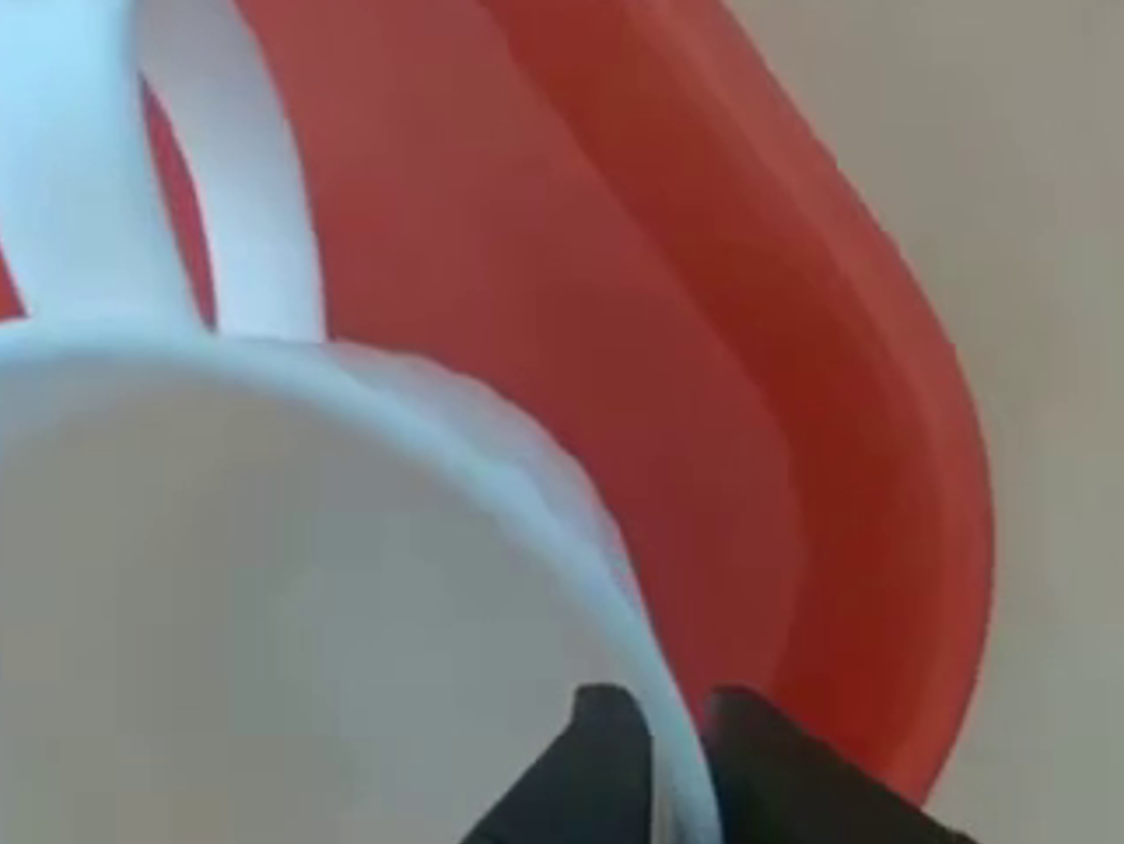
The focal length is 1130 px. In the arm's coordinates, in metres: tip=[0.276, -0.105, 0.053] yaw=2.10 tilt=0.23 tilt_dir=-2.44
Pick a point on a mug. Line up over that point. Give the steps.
Mug: at (110, 632)
Where the gripper would land: (669, 770)
Offset right in the image ≈ -0.057 m
Offset up in the image ≈ 0.012 m
Image right, in the arm's axes = (cos(yaw), sin(yaw)) = (cos(2.10), sin(2.10)) = (-0.505, 0.863)
Image up, in the arm's axes = (-sin(yaw), cos(yaw)) = (-0.863, -0.505)
Move = offset right · image right + offset up · image up = -0.057 · (-0.505, 0.863) + 0.012 · (-0.863, -0.505) = (0.018, -0.055) m
Target = tip + move = (0.276, -0.105) + (0.018, -0.055) = (0.294, -0.160) m
Distance to move = √(0.018² + (-0.055)²) = 0.058 m
Lined up to begin with (within 0.02 m)? 0.058 ≥ 0.02, so no
